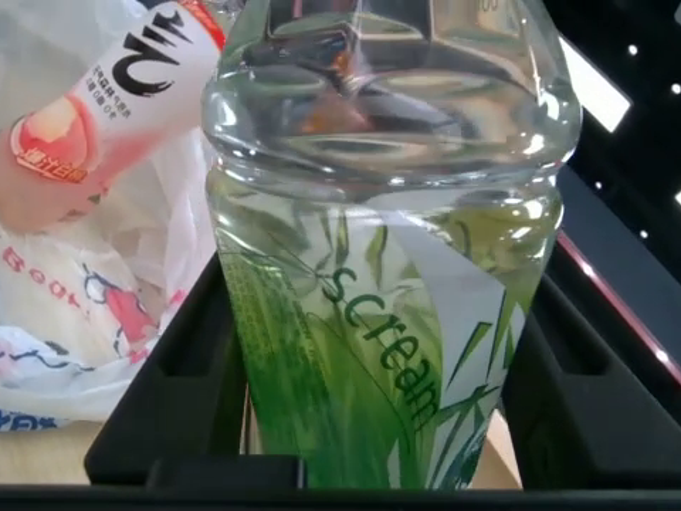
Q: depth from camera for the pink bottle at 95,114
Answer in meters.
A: Its depth is about 0.266 m.
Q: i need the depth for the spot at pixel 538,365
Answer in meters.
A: Roughly 0.085 m.
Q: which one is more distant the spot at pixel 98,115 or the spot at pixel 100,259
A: That's the spot at pixel 100,259.
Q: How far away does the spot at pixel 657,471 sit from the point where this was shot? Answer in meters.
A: Approximately 0.065 m.
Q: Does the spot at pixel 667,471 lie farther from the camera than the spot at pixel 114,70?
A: Nope
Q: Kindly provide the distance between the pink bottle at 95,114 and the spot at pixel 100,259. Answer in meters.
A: It comes to 0.125 m.
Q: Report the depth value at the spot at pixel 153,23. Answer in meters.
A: Maybe 0.257 m.
